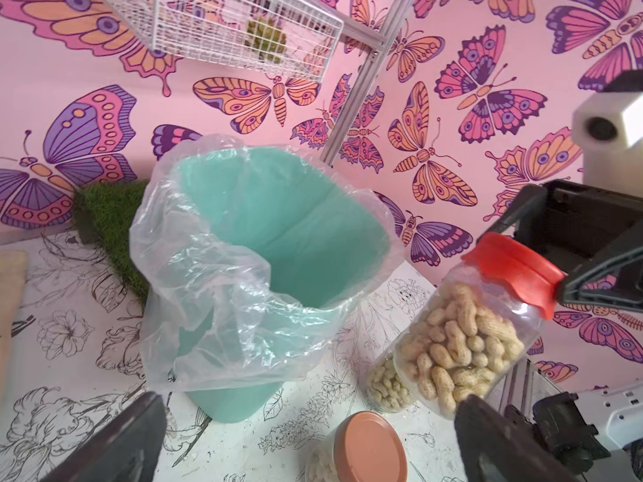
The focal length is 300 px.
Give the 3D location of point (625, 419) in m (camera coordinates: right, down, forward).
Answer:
(0.428, 0.236, 0.436)

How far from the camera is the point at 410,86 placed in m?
0.789

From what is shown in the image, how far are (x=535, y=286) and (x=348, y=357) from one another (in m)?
0.387

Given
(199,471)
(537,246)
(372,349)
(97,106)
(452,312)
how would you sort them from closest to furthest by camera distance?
(452,312)
(537,246)
(199,471)
(97,106)
(372,349)

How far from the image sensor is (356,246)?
1.289 ft

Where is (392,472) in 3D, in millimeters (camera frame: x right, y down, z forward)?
(76, 233, 323)

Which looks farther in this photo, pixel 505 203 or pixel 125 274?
pixel 505 203

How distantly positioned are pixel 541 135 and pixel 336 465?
714 millimetres

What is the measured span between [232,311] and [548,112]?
0.755m

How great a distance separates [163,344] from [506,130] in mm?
773

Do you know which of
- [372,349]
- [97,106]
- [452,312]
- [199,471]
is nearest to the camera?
[452,312]

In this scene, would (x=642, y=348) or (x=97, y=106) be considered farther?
(x=642, y=348)

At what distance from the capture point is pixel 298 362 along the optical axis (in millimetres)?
239

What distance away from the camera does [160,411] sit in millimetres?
90

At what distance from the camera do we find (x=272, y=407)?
42.6 cm

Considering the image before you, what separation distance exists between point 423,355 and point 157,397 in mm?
199

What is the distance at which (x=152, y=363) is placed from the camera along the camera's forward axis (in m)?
0.278

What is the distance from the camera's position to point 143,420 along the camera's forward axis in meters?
0.079

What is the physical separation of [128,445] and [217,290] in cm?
12.2

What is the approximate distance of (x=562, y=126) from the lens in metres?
0.633

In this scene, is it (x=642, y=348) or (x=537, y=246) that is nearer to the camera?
(x=537, y=246)

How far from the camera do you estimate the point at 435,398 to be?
0.230m

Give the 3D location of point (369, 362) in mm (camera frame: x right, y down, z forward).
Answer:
(87, 211, 556)
